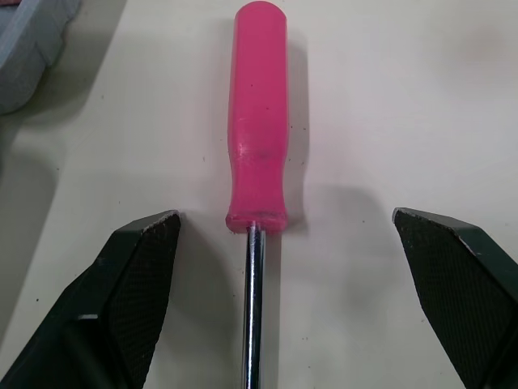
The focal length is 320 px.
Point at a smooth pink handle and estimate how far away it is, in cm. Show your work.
Position in the image: (257, 107)
Edge pixels: (229, 116), (287, 117)
Size in pixels = √((287 - 229)² + (117 - 116)²) = 58 px
Actual size ≈ 1.8 cm
Depth = focal length · actual size / size in pixels = 320 · 1.8 / 58 = 9.9 cm
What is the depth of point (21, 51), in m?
0.10
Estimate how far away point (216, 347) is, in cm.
9.1
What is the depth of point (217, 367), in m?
0.09
